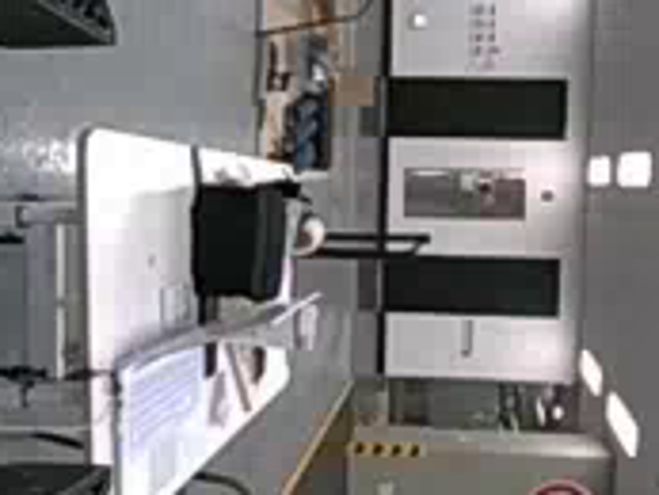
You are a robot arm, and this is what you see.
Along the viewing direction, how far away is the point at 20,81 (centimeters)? 237.4 cm.
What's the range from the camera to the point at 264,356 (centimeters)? 200.1 cm.
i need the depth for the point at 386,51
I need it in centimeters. 836.9 cm.
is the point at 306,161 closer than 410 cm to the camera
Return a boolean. False
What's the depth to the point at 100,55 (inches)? 111.5 in.
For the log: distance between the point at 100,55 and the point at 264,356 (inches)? 53.9 in.
